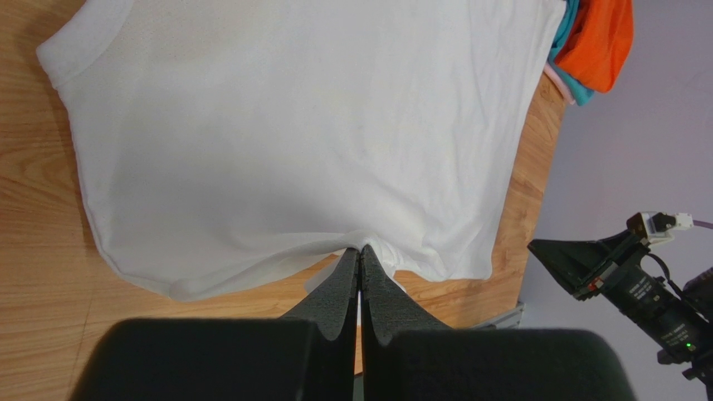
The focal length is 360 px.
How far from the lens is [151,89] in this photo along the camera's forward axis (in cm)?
17.8

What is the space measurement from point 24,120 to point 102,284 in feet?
0.272

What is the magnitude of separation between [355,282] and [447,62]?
13.16 inches

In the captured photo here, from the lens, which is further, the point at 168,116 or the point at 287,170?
the point at 287,170

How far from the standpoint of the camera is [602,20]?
565mm

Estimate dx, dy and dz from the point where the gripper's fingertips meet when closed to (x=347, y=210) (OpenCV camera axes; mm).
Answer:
(-11, -13, 160)

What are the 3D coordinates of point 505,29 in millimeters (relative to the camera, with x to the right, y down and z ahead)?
(189, -230, 472)

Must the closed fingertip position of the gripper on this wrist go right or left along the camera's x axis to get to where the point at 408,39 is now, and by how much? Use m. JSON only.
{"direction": "right", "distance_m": 0.042}

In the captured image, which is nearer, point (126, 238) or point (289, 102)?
point (126, 238)

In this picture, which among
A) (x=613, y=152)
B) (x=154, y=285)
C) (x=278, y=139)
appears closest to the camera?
(x=154, y=285)

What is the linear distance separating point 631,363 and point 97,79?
940 millimetres

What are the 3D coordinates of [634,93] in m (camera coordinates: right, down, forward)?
(0.570, -0.231, 0.745)

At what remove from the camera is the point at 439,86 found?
376 mm

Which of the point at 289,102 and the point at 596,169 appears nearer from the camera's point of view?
the point at 289,102

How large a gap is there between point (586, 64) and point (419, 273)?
0.454 meters

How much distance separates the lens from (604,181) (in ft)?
2.484

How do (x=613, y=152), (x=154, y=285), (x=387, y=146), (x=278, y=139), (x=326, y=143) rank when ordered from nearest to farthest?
(x=154, y=285) < (x=278, y=139) < (x=326, y=143) < (x=387, y=146) < (x=613, y=152)

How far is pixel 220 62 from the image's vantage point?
0.202 meters

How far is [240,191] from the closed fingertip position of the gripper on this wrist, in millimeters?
112

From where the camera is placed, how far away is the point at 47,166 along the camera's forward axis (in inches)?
6.13

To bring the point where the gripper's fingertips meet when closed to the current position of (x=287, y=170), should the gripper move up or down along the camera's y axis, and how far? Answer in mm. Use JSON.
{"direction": "up", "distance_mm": 42}

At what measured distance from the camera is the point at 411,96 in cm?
34.5

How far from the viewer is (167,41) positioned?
179 mm

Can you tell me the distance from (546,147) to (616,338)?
1.381 ft

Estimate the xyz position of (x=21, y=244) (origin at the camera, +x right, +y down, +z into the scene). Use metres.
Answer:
(-0.147, 0.017, 0.155)

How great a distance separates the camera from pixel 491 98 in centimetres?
47.2

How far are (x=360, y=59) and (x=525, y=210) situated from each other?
0.538 meters
